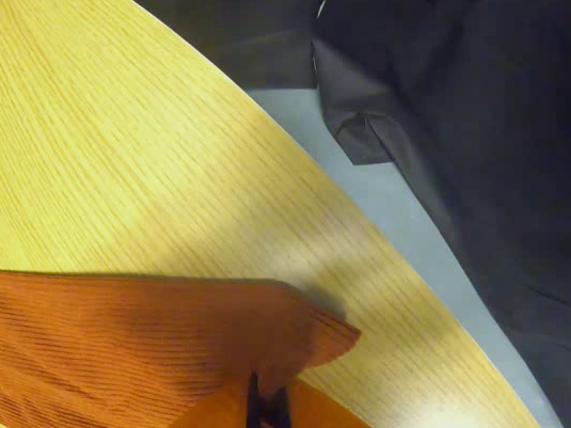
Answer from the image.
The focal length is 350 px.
the spot at pixel (154, 157) distance from viewpoint (cm) = 12.9
the spot at pixel (28, 181) vs the spot at pixel (347, 2) farther = spot at pixel (347, 2)
more distant of the spot at pixel (360, 381) / the spot at pixel (257, 36) = spot at pixel (257, 36)
lens-to-spot at pixel (339, 373) distance (cm) = 12.7
the spot at pixel (83, 168) distance from lens (cm) = 13.0
